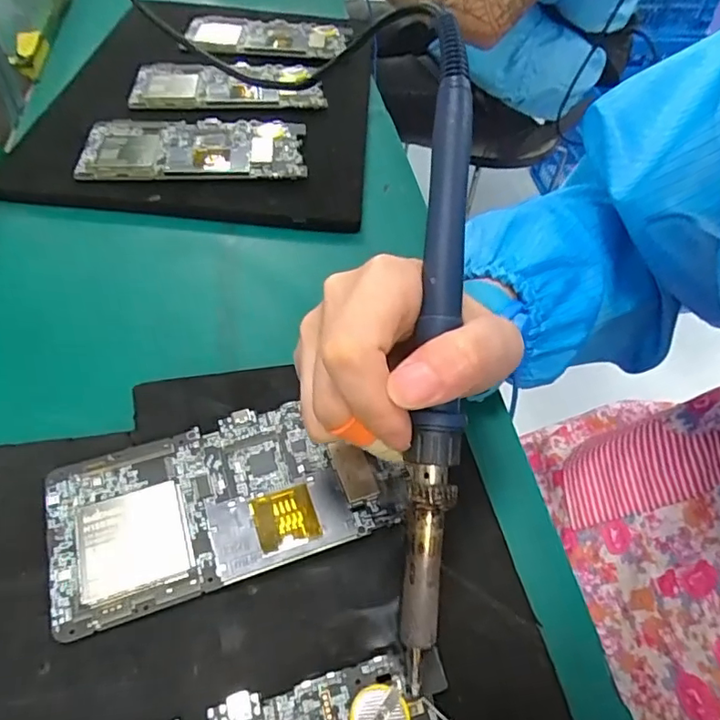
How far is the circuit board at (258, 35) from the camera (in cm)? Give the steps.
Edges: (186, 33), (348, 41)
True span: about 15.6 cm
Span in pixels = sqrt((348 - 186)^2 + (41 - 33)^2) = 162 px
Focal length: about 550 px
Depth = focal length * true span / span in pixels = 550 * 15.6 / 162 = 53.0 cm
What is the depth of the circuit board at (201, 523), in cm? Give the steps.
Edges: (48, 595), (398, 470)
True span: about 16.0 cm
Span in pixels = sqrt((398 - 48)^2 + (595 - 470)^2) = 372 px
Depth = focal length * true span / span in pixels = 550 * 16.0 / 372 = 23.7 cm
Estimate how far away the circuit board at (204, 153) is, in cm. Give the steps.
Edges: (82, 150), (303, 149)
True span: about 16.3 cm
Span in pixels = sqrt((303 - 82)^2 + (150 - 149)^2) = 221 px
Depth = focal length * true span / span in pixels = 550 * 16.3 / 221 = 40.6 cm
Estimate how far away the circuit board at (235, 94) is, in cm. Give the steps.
Edges: (132, 86), (322, 86)
True span: about 15.9 cm
Span in pixels = 322 - 132 = 190 px
Depth = focal length * true span / span in pixels = 550 * 15.9 / 190 = 46.0 cm
